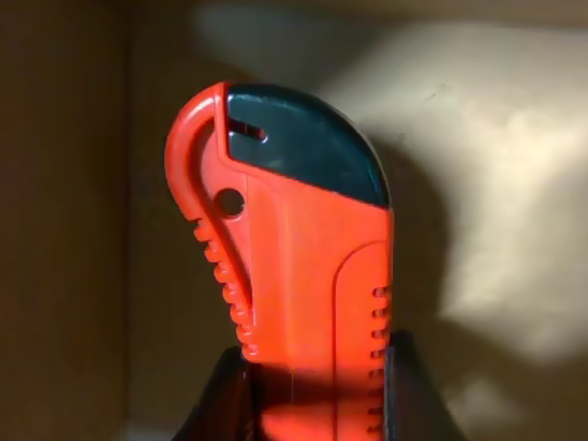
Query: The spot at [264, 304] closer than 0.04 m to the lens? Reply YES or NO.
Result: NO
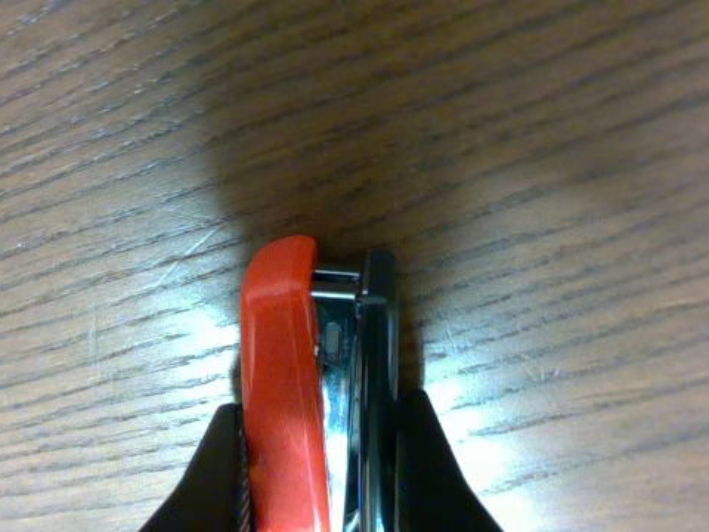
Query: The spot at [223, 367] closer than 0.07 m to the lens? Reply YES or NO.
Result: NO
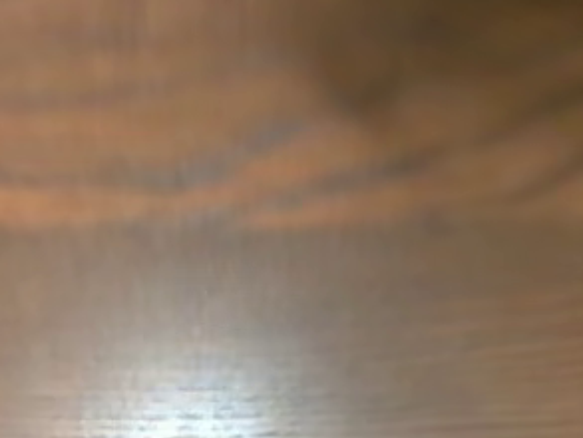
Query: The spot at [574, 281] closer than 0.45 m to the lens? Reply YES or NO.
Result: YES
